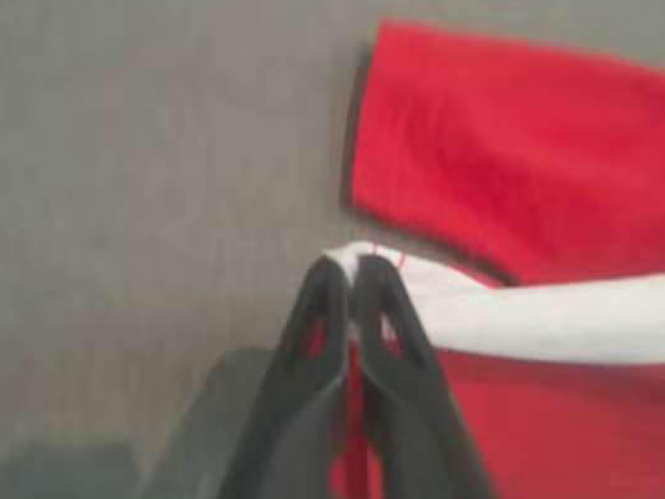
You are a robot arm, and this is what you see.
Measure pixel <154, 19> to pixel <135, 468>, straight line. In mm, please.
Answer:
Straight-line distance, pixel <154, 19> to pixel <135, 468>: 150 mm.
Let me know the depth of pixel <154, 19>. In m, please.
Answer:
From the viewpoint of this photo, pixel <154, 19> is 0.22 m away.
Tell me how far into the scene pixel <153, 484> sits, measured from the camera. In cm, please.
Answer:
The camera sees pixel <153, 484> at a depth of 19 cm.
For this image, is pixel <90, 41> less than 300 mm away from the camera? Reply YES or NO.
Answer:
YES
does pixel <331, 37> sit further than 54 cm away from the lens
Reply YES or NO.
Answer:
NO
